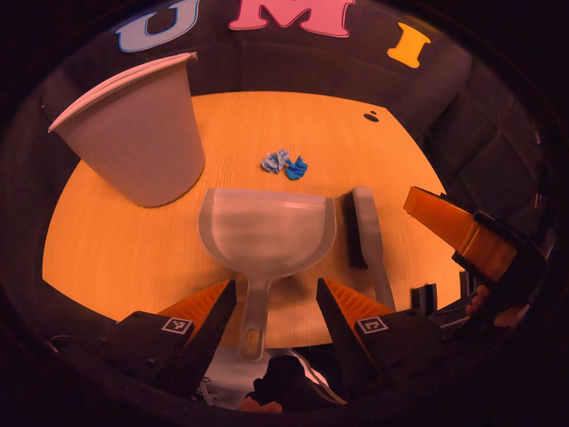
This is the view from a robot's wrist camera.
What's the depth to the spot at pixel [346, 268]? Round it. The camera is 27 cm from the spot at pixel [346, 268].
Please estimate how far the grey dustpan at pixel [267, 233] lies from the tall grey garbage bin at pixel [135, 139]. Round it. The distance is about 22 cm.
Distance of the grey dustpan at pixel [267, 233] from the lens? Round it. Approximately 27 cm.
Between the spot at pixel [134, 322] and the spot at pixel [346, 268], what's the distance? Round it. It comes to 27 cm.
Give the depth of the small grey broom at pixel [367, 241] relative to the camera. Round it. The small grey broom at pixel [367, 241] sits about 25 cm away.
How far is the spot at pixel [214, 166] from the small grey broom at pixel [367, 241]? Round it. Roughly 31 cm.
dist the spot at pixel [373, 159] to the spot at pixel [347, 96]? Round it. Around 36 cm, point to point.
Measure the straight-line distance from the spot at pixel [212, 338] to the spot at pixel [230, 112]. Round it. Just about 55 cm.
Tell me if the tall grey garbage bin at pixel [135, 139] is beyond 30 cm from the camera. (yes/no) no
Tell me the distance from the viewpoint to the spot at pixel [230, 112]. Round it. I'd estimate 44 cm.
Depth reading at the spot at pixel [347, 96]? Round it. Roughly 54 cm from the viewpoint.
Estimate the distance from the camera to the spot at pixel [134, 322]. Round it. The camera is 6 cm from the spot at pixel [134, 322].
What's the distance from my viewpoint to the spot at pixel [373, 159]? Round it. Close to 40 cm.
